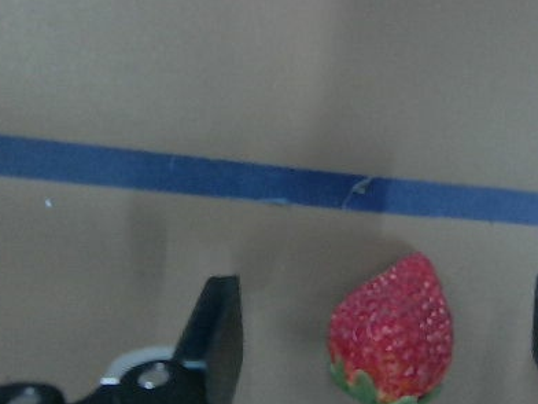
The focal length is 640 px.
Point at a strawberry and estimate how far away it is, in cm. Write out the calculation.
Location: (390, 331)
Opposite edges: (336, 382), (448, 309)
Span in pixels = sqrt((448 - 336)**2 + (382 - 309)**2) = 134 px
Physical span ~ 3.2 cm
Depth = focal length * physical span / span in pixels = 640 * 3.2 / 134 = 15.3 cm
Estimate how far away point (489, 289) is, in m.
0.182
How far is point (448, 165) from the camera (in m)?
0.166
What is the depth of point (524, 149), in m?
0.169
